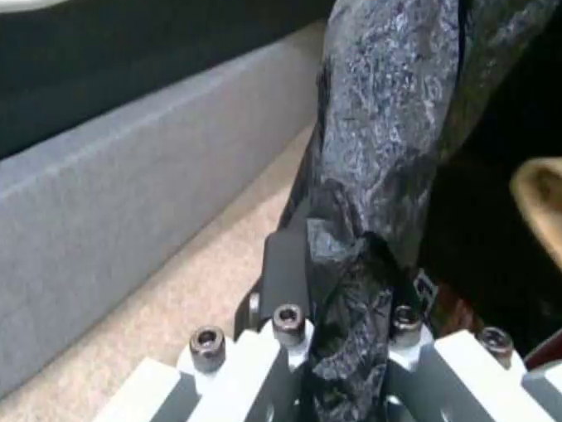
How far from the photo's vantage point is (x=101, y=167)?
46.5 cm

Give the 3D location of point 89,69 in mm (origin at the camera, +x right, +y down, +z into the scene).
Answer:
(-211, -117, 450)

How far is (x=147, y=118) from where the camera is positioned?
50.2 centimetres

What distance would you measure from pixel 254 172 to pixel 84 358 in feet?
1.16

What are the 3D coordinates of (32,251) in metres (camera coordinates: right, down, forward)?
(-0.259, 0.032, 0.425)

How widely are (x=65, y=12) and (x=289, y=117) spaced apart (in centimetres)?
43.5

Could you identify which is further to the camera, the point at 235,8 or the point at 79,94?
the point at 235,8

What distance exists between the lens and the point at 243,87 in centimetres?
64.2

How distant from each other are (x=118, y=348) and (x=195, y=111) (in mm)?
251

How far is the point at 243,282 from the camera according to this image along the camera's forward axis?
0.57m

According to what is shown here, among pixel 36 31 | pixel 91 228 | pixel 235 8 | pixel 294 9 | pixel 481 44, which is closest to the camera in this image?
pixel 481 44

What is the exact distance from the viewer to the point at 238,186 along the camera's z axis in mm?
686

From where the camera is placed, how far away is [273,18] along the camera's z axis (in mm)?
666

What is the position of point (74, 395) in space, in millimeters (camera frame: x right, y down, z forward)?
(-227, 152, 445)

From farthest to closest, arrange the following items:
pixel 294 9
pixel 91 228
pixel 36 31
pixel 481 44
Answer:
pixel 294 9 → pixel 91 228 → pixel 36 31 → pixel 481 44

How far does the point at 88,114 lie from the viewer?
463 millimetres

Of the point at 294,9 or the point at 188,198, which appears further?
the point at 294,9

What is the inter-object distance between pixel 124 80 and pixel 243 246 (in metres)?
0.24

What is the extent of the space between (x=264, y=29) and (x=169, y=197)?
26.1cm

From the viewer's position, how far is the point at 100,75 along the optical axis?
46.1 centimetres

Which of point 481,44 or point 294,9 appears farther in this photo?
point 294,9

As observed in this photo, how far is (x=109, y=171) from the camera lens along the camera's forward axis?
0.47 meters

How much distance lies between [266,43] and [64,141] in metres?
0.35
